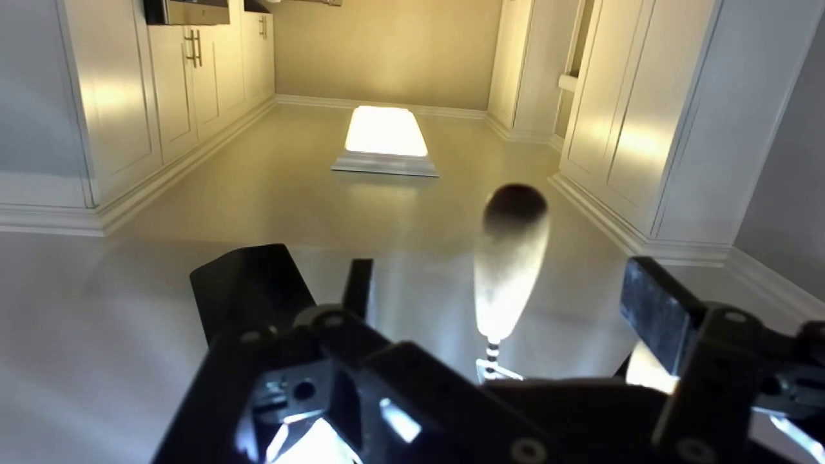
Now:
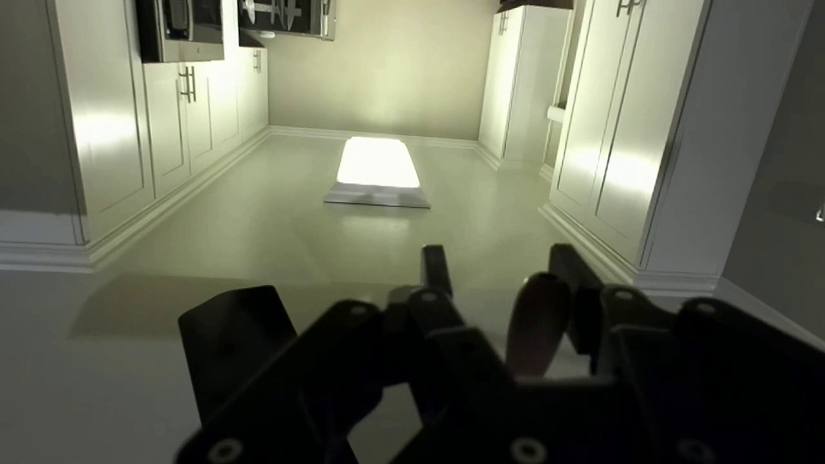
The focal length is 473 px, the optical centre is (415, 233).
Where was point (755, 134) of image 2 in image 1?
[774, 99]
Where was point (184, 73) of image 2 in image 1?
[190, 37]
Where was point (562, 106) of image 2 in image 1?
[574, 74]
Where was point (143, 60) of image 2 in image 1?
[148, 22]
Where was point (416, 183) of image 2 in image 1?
[424, 152]
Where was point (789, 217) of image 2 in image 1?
[806, 185]
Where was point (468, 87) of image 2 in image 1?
[478, 55]
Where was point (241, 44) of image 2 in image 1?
[246, 8]
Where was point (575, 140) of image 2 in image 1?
[587, 109]
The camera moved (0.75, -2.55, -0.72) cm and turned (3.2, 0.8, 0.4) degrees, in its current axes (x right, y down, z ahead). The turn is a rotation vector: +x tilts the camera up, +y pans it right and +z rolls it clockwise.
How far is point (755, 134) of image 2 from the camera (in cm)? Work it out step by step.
Same point in image 1: (774, 99)
Lens distortion: small
Corrected for the turn = (774, 99) rotated by (-3.2, -0.8, -0.4) degrees = (758, 126)
Shift in y = 126 - 134 = -8 px, too small to triangulate
Depth ≈ 152.4 cm
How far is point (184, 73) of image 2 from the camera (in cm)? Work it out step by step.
Same point in image 1: (190, 37)
Lens distortion: small
Corrected for the turn = (190, 37) rotated by (-3.2, -0.8, -0.4) degrees = (185, 68)
Shift in y = 68 - 73 = -5 px, too small to triangulate
Depth ≈ 216.0 cm
